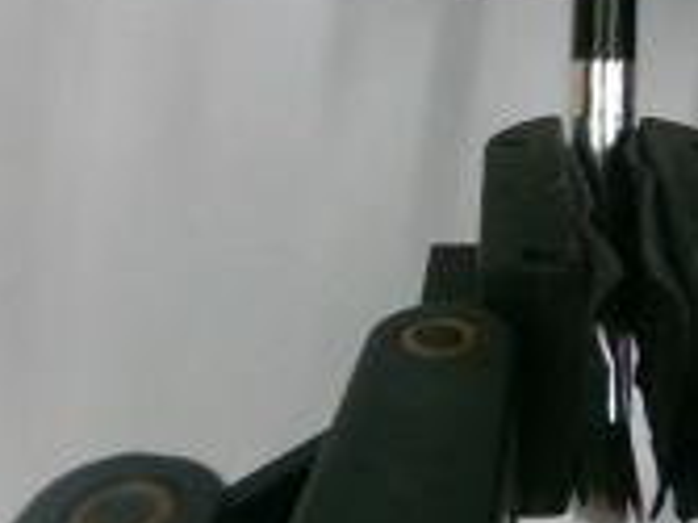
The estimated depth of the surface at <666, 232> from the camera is 0.09 m.
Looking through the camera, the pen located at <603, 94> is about 0.09 m away.
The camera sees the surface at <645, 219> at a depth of 0.09 m.
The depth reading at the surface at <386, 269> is 0.17 m.
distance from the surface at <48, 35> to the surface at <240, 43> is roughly 0.03 m
